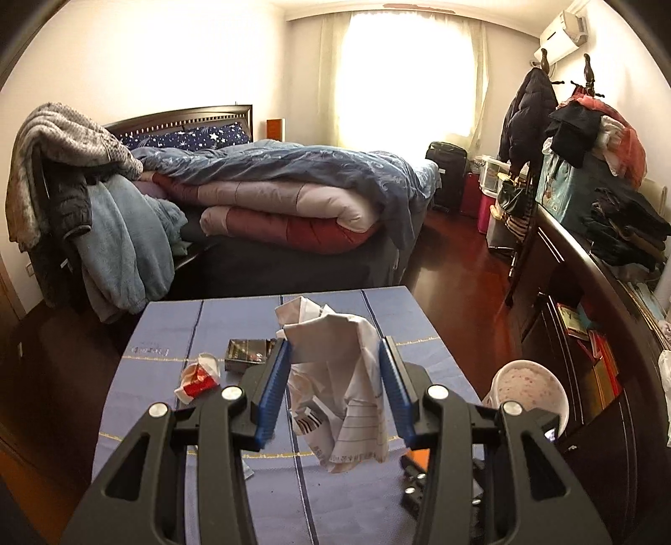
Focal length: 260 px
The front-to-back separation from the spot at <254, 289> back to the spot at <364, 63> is 58.2 inches.
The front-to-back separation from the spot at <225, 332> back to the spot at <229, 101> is 66.5 inches.
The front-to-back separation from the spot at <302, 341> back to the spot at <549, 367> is 20.3 inches.
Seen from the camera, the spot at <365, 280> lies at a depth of 24.2 inches.
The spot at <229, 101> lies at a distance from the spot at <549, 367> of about 128.1 inches.
